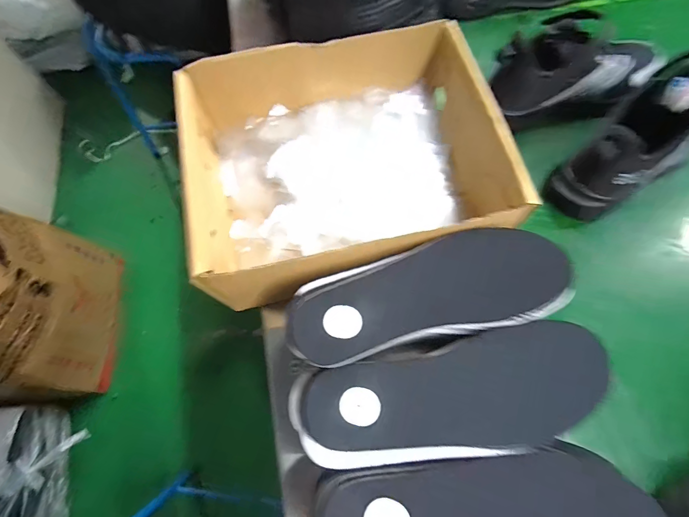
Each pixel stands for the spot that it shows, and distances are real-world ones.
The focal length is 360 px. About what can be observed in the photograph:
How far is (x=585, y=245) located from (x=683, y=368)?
142mm

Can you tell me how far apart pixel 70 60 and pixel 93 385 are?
1.178 m

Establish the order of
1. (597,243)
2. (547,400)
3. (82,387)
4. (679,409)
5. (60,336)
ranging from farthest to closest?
(82,387) → (60,336) → (597,243) → (679,409) → (547,400)

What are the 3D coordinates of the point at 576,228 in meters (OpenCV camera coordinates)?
(0.261, -0.033, 0.405)

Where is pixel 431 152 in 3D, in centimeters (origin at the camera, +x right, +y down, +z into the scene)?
(9.1, -11.0, 37.5)

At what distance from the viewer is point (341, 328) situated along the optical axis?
0.253 m

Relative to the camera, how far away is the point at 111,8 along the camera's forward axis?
832 mm

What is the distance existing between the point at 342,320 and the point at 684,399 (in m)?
0.321

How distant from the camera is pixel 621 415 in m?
0.318

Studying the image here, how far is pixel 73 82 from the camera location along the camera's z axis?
1.326 meters

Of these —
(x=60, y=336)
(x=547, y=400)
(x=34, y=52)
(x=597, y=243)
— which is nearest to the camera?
(x=547, y=400)

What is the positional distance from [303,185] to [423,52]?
188mm

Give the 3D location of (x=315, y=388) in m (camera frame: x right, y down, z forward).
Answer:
(-0.020, 0.088, 0.244)

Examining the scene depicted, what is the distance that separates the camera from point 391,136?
38.5 centimetres

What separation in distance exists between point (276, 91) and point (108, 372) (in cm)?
99.3

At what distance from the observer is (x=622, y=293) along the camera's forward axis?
38.0 centimetres

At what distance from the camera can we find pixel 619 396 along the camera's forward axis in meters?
0.330

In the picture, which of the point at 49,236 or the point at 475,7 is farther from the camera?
the point at 49,236

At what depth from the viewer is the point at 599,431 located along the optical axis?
311 millimetres

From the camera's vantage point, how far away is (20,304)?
0.701m

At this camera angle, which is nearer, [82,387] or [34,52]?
[82,387]

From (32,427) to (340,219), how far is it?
905 mm

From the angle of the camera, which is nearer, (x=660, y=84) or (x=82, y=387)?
(x=660, y=84)
